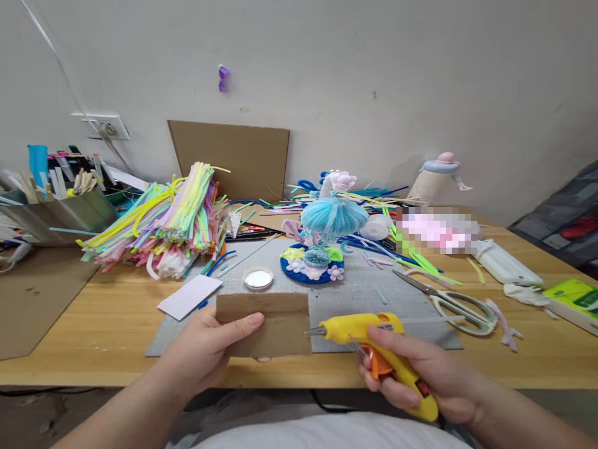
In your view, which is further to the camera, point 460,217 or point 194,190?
point 460,217

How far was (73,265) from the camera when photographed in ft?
1.288

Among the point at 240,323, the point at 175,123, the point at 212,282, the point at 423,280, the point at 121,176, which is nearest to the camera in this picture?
the point at 240,323

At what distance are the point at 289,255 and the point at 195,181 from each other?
33.3 cm

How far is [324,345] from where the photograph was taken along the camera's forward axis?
21.8 cm

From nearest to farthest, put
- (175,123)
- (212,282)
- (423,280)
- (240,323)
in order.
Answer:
(240,323) < (212,282) < (423,280) < (175,123)

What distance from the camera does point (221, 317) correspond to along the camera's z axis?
8.22 inches

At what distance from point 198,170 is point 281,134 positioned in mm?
249

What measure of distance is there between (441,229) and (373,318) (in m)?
0.506

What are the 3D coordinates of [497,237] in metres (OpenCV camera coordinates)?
(0.569, 0.051, 0.611)

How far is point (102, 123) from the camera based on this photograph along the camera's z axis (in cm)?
46.5

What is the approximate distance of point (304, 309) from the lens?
215mm

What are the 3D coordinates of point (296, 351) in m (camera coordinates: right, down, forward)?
(-0.004, 0.171, 0.202)

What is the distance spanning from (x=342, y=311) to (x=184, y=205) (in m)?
0.412

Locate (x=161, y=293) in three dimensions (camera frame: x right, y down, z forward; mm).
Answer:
(-250, 164, 342)

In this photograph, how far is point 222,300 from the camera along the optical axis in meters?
0.206

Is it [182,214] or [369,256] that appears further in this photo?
[369,256]

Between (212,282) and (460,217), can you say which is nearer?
(212,282)

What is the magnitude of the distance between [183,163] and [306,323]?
24.12 inches

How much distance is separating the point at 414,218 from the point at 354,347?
0.526m

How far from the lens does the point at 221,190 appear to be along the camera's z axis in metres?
0.604

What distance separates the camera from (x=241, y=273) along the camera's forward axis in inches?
15.32

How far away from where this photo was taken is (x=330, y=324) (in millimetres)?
204
